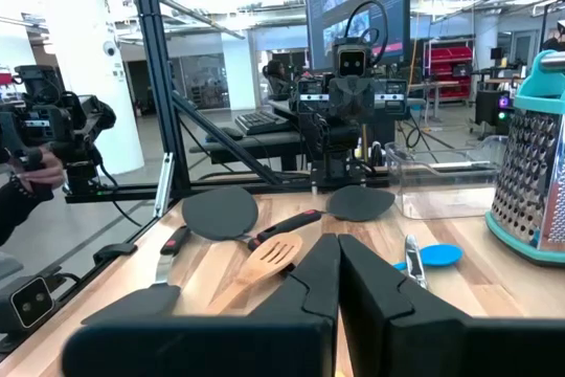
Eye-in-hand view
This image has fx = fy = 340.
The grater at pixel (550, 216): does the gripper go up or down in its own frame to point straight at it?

down

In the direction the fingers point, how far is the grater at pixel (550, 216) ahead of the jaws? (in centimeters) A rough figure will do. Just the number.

28

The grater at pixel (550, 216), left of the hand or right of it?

right

